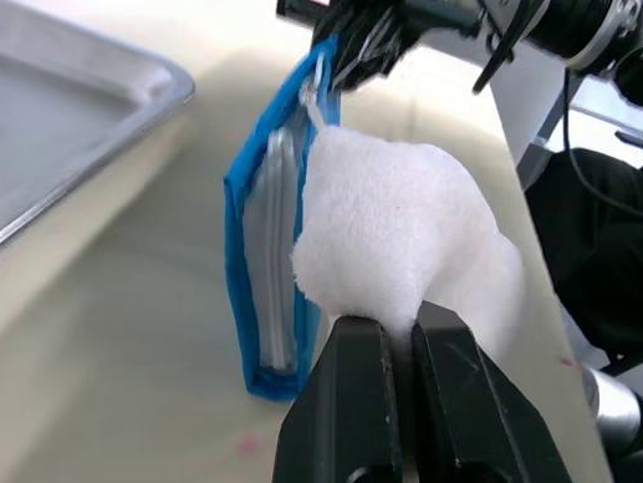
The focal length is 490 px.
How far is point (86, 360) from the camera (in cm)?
15.7
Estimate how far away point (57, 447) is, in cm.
13.4
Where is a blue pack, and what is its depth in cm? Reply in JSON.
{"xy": [264, 179], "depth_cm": 13.7}
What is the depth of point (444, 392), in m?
0.064
